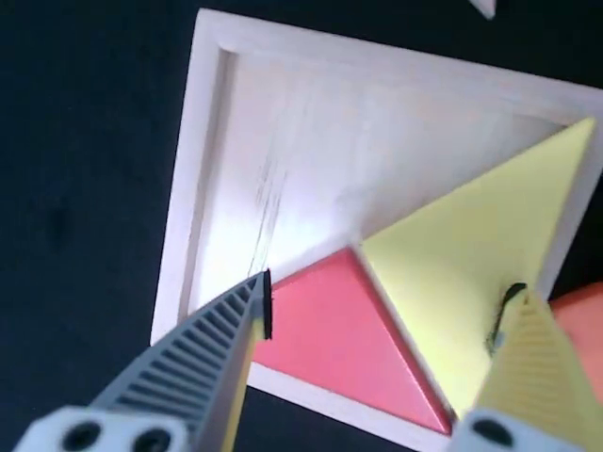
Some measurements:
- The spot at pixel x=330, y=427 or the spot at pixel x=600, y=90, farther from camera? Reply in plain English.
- the spot at pixel x=330, y=427
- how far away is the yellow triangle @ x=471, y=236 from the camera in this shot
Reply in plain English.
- That's 127 mm.
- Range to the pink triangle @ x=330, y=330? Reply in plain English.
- Looks like 145 mm.
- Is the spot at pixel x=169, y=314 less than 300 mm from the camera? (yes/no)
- Yes
